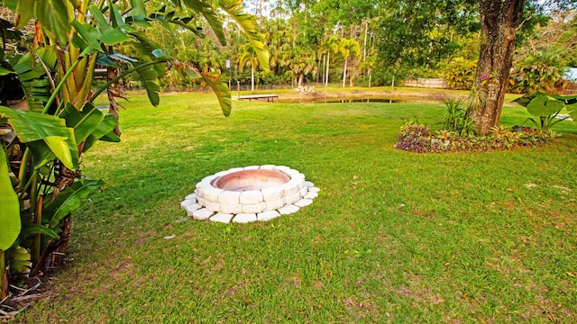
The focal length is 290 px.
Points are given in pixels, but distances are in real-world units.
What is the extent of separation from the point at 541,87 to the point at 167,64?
24563mm

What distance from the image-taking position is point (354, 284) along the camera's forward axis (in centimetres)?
250

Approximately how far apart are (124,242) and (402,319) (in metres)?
2.88

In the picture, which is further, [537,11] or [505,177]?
[537,11]

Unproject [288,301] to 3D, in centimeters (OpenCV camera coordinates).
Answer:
(0, 112, 233)

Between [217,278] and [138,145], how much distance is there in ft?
20.7

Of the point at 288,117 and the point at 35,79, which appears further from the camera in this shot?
the point at 288,117

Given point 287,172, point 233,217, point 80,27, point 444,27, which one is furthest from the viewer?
point 444,27

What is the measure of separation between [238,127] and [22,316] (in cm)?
823

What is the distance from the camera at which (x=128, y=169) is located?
577 centimetres

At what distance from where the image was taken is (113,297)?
240cm

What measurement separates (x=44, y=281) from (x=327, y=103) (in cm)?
1619

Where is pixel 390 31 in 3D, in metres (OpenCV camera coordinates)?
(2.69, -3.44, 7.62)

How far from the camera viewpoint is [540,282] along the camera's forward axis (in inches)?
97.7

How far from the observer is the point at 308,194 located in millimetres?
4316

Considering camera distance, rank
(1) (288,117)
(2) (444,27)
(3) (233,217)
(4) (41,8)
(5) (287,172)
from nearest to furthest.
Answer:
1. (4) (41,8)
2. (3) (233,217)
3. (5) (287,172)
4. (2) (444,27)
5. (1) (288,117)

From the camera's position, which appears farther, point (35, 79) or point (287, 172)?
point (287, 172)

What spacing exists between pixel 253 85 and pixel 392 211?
27648 millimetres

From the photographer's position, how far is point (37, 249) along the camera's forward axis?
246 centimetres

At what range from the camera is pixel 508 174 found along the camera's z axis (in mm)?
4941

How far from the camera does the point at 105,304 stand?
2.32 metres

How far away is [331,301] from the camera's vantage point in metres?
2.32

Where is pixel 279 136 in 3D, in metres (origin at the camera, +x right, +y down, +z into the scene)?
(-0.25, -0.75, 8.51)
